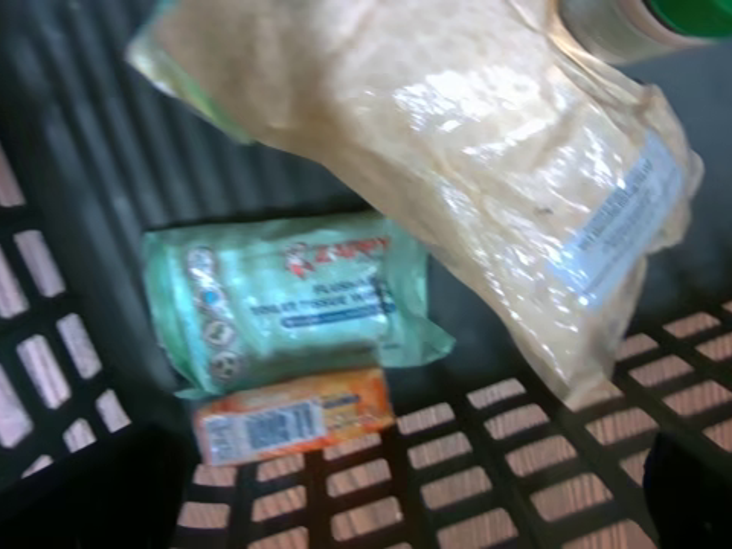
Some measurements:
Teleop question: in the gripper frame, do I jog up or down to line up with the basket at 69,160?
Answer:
Up.
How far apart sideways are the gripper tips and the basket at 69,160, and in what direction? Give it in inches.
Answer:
5 inches to the left.
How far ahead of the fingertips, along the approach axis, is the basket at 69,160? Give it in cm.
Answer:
13 centimeters.
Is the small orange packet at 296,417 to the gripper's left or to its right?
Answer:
Left.
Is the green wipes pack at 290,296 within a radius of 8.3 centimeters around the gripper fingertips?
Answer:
No.
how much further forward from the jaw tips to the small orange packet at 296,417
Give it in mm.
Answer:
78 millimeters.
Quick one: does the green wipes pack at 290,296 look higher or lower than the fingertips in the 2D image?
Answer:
Higher.
